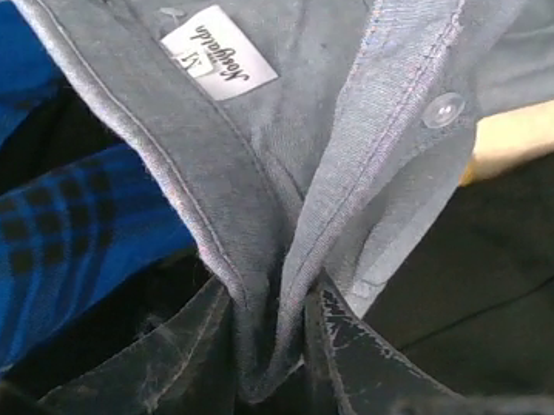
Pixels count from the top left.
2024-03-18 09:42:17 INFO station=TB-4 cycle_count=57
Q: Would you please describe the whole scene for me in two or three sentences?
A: A grey garment with a white label and a button is being pinched between two dark gripper fingers at the bottom of the view. To the left there is blue and black checked fabric, and the rest of the background is mostly dark, with a pale yellowish area on the right.
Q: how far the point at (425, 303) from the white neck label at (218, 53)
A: Close to 210 mm.
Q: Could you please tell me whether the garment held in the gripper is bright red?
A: No, it is grey.
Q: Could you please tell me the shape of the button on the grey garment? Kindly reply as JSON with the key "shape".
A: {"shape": "round"}
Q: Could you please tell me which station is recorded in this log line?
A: Station TB-4.
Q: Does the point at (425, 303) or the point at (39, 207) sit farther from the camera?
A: That would be the point at (425, 303).
